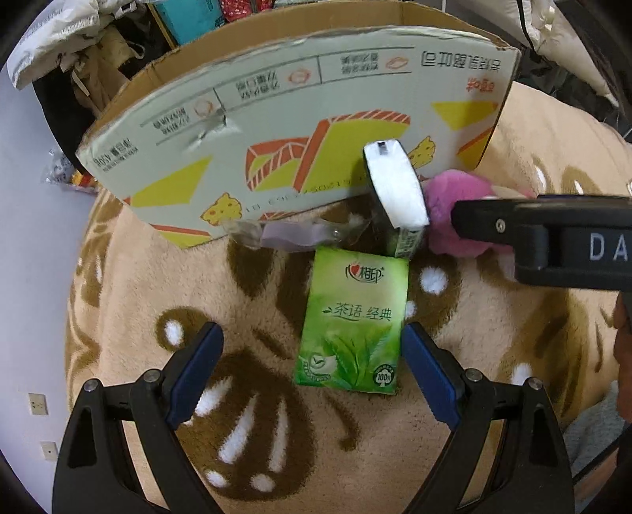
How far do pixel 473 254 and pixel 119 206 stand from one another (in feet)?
1.16

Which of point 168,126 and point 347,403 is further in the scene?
point 347,403

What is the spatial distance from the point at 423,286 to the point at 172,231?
0.17 metres

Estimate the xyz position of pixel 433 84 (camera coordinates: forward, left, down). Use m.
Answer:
(0.085, -0.059, -0.084)

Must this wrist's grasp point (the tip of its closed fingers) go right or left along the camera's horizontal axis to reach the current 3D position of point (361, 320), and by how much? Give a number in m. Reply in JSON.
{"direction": "right", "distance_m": 0.024}

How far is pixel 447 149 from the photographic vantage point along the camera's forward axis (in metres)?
0.13

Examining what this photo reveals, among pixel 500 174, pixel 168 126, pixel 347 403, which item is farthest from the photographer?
pixel 500 174

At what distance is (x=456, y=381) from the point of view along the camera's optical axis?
0.214 feet

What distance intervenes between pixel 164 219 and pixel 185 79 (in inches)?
3.59

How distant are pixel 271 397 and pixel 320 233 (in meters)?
0.10

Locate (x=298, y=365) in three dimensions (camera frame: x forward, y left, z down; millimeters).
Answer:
(112, 7, 53)

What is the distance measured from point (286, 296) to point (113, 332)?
0.551 feet

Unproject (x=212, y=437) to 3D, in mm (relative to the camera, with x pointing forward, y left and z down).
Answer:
(123, 69, 124)

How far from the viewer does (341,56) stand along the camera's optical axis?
0.07 metres

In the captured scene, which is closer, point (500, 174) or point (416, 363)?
point (416, 363)

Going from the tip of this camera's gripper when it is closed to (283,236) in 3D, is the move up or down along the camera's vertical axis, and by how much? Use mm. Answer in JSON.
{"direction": "up", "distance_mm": 46}

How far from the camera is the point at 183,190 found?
0.12 meters

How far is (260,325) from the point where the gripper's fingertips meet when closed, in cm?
3.6

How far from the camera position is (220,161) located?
0.349 ft

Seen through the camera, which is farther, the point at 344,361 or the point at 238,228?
the point at 238,228

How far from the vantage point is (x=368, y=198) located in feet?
0.55

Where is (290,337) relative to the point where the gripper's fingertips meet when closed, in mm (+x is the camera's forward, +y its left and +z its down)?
(12, 13, 14)

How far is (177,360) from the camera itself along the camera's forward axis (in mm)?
76

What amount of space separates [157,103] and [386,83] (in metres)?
0.10

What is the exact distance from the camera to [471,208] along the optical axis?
0.09m

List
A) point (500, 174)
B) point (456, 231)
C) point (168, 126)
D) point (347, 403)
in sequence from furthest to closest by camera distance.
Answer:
point (500, 174) → point (347, 403) → point (456, 231) → point (168, 126)

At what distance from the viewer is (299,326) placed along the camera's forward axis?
144mm
